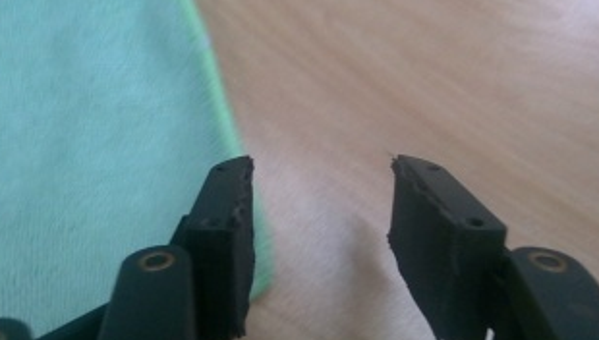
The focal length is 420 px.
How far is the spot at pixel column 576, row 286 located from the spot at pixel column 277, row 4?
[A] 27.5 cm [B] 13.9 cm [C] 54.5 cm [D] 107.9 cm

B

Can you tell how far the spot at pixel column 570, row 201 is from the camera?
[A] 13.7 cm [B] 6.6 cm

A

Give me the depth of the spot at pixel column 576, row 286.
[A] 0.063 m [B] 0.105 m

A

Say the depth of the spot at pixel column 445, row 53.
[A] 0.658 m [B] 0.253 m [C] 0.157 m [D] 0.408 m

C

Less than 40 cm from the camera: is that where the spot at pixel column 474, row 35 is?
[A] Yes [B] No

A

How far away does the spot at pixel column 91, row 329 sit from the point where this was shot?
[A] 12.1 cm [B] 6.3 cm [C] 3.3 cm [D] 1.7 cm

B

